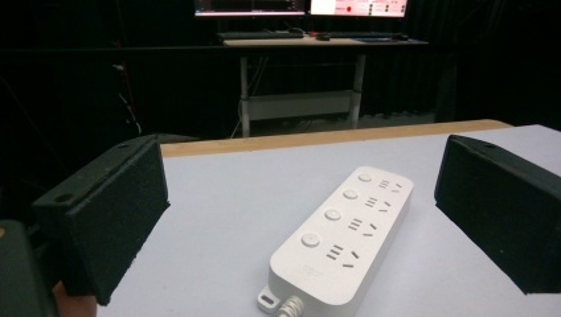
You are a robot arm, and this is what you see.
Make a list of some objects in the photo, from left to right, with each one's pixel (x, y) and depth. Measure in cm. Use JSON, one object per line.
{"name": "white desk", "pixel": [209, 254], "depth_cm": 27.2}
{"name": "black keyboard", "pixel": [229, 35], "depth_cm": 149.2}
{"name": "white power strip", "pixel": [327, 266], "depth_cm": 22.1}
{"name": "black keyboard", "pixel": [334, 35], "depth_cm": 161.7}
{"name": "white desk", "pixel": [338, 101], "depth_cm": 206.2}

